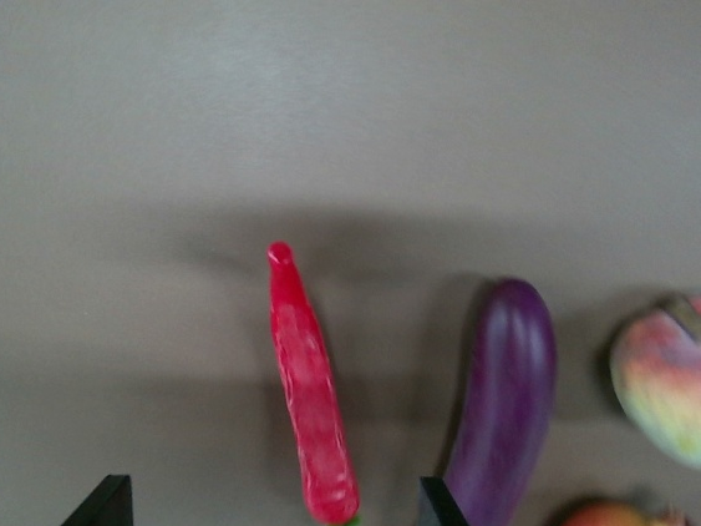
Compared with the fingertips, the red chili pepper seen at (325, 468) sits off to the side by 20 millimetres to the right.
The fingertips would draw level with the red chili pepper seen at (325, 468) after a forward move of 78 millimetres.
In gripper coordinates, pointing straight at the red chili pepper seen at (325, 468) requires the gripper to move down.
